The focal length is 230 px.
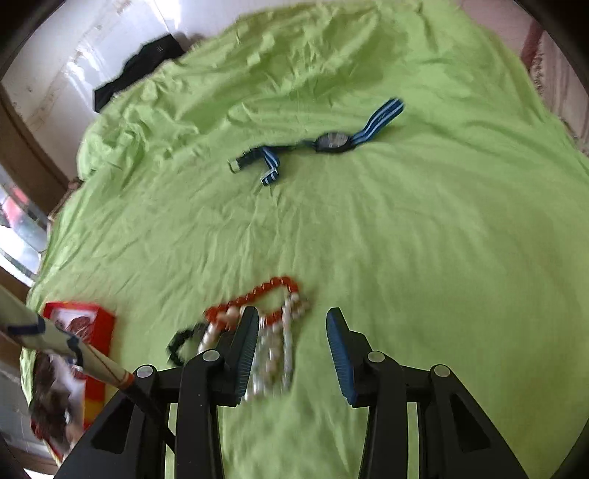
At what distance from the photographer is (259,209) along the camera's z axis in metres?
0.215

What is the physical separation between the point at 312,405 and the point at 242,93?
1.298ft

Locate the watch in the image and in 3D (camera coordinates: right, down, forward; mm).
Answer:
(331, 142), at (49, -132, 243)

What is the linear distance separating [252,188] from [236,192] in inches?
0.73

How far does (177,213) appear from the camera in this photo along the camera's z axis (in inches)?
9.90

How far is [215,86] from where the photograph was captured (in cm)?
27.6

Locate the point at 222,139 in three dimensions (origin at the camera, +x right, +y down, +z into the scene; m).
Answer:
(-0.103, -0.171, 0.297)

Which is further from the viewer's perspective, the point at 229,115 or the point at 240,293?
the point at 229,115

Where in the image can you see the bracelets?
(272, 332)

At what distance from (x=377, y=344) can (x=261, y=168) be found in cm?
21.4

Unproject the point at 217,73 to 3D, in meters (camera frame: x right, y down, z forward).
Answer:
(-0.120, -0.293, 0.267)

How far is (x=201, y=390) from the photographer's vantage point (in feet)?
0.197

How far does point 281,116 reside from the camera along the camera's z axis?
28.1 cm

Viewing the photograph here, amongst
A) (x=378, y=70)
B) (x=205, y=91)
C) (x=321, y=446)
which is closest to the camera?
(x=321, y=446)

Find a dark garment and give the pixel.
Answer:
(140,70)

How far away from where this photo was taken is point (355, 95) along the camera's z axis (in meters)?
0.259

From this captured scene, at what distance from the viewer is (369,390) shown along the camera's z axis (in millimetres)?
64

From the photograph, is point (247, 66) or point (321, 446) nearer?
point (321, 446)

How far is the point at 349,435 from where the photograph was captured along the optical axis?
104 mm

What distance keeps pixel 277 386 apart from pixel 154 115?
18.64 inches
